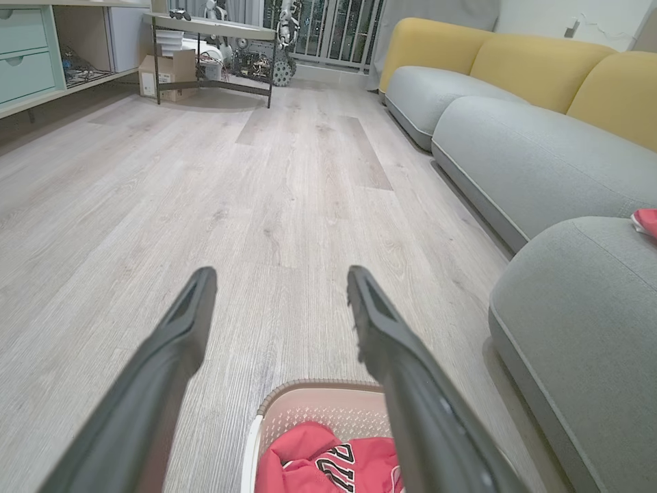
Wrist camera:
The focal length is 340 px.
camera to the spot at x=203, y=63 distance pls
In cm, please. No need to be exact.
247 centimetres.
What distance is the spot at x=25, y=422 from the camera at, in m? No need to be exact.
0.47 metres.
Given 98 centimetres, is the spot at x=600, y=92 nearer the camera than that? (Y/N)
N.
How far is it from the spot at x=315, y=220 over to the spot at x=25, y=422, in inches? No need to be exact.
35 inches.
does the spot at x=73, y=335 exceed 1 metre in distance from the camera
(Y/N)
N.
